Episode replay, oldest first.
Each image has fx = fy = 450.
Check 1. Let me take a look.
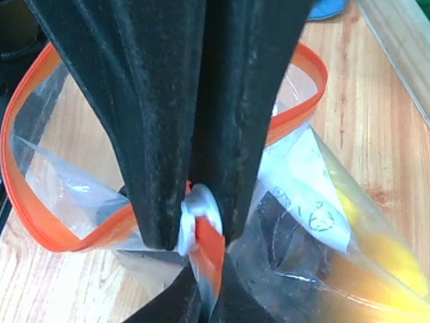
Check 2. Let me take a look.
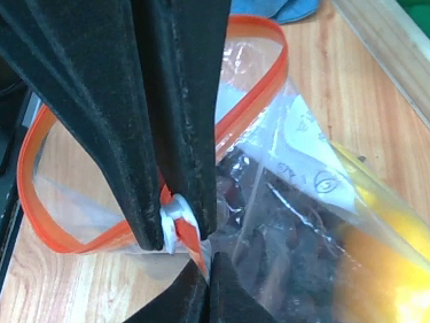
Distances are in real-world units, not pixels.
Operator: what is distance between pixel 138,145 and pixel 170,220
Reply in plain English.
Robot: Close to 2.6 centimetres.
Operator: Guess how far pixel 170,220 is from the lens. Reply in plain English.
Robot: Looks like 11.9 centimetres.
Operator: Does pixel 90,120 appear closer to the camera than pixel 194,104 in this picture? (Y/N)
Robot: N.
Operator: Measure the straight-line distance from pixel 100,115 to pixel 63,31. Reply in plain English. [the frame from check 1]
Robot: I'd say 1.9 centimetres.
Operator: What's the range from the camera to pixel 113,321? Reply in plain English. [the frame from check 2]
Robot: About 31.2 centimetres from the camera.
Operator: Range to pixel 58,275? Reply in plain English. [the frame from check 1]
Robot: 31.4 centimetres, roughly.
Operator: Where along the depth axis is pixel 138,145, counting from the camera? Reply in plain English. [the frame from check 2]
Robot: 10.2 centimetres, roughly.
